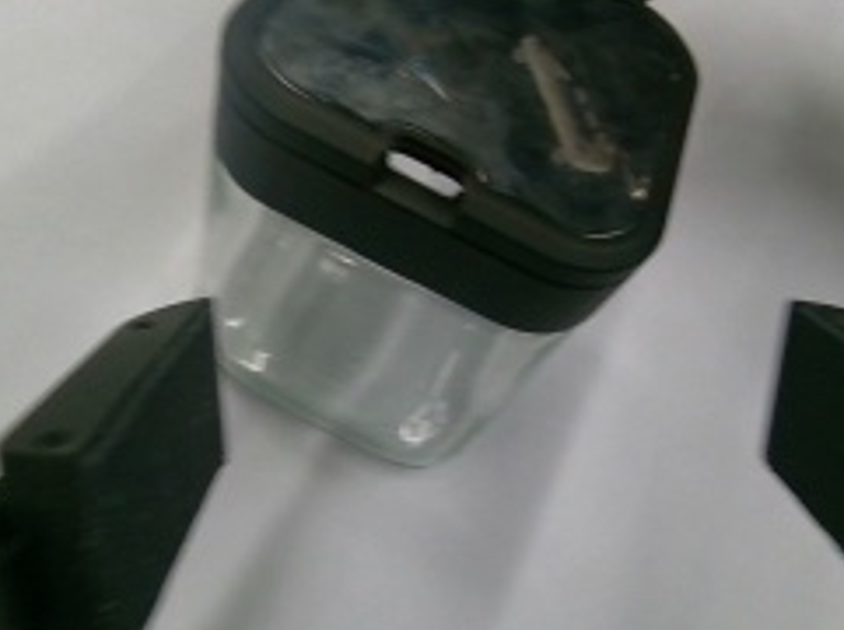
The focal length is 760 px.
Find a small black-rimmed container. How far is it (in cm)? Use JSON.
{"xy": [460, 96], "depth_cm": 11.9}
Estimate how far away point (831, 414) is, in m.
0.089
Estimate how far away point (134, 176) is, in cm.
19.8
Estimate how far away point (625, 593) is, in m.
0.178
